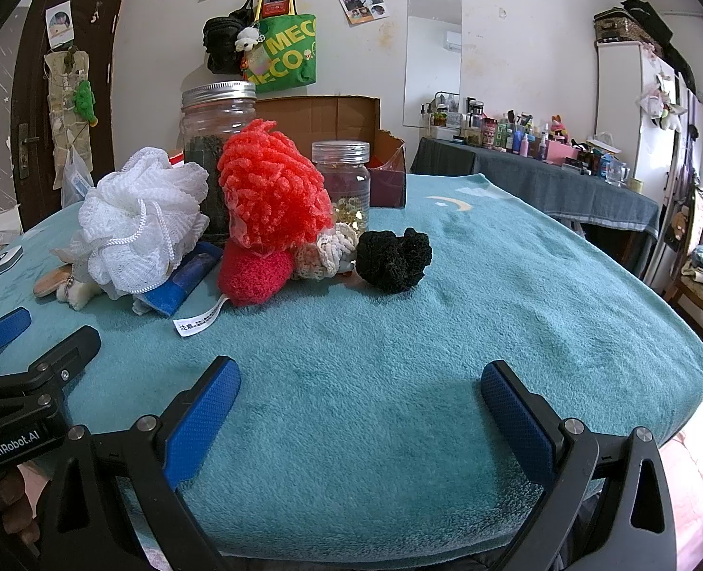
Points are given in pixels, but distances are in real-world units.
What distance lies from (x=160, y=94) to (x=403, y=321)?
1.816 metres

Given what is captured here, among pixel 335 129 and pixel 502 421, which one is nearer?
pixel 502 421

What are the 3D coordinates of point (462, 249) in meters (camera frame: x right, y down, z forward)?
(0.088, -0.028, 0.218)

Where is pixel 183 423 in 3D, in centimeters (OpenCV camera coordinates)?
(-4.7, 3.9, 6.6)

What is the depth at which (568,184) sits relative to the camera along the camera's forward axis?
0.795 meters

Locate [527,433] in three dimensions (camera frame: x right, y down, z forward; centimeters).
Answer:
(5.1, 4.4, 6.6)

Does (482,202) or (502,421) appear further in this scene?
(482,202)

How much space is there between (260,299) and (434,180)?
431mm

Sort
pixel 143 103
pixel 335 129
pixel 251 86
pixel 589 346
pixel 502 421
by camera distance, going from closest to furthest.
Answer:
1. pixel 502 421
2. pixel 589 346
3. pixel 251 86
4. pixel 335 129
5. pixel 143 103

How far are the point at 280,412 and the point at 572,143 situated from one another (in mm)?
1836

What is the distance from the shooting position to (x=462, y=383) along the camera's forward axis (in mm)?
107

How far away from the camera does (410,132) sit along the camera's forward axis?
1327 mm

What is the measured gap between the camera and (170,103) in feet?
3.783

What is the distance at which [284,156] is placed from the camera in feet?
0.411

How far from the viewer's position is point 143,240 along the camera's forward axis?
116 mm

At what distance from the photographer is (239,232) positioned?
0.131 m

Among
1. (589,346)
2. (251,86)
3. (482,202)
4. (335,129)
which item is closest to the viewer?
(589,346)

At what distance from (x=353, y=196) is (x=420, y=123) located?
4.547 ft

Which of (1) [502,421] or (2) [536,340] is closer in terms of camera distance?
(1) [502,421]

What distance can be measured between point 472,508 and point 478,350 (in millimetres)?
74

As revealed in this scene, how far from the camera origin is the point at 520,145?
115.1 cm

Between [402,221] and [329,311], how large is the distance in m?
0.155

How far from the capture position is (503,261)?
0.664ft
